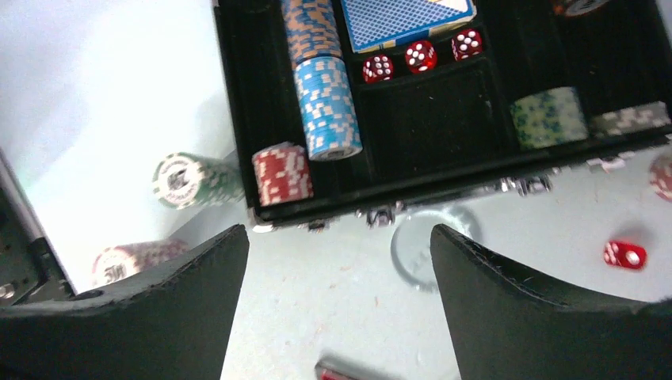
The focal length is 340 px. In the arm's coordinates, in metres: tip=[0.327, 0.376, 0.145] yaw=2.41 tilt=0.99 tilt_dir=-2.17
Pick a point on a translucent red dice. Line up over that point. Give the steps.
Translucent red dice: pixel (421, 53)
Spot straight below the gripper: (371, 227)
Error right in the image ≈ 0.041 m
Error up in the image ≈ 0.126 m
Image right, in the arm's axes = (cos(yaw), sin(yaw)) = (cos(2.41), sin(2.41)) = (-0.744, 0.668)
Image up, in the arm's axes = (-sin(yaw), cos(yaw)) = (-0.668, -0.744)
Move = error right · image right + error up · image up = 0.041 · (-0.744, 0.668) + 0.126 · (-0.668, -0.744) = (-0.115, -0.066) m
Goal = tip + move = (0.327, 0.376) + (-0.115, -0.066) = (0.212, 0.310) m
Distance to move = √((-0.115)² + (-0.066)²) = 0.133 m
Lined up to begin with (within 0.02 m)? 0.133 ≥ 0.02, so no
